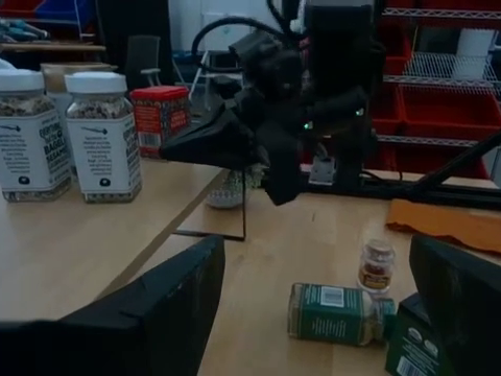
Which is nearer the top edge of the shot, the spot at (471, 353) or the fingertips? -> The fingertips.
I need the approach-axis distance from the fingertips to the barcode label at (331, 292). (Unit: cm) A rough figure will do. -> 20 cm.
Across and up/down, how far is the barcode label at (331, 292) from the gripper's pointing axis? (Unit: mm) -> 34 mm right, 166 mm down.
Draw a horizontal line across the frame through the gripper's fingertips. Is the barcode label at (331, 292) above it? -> No.
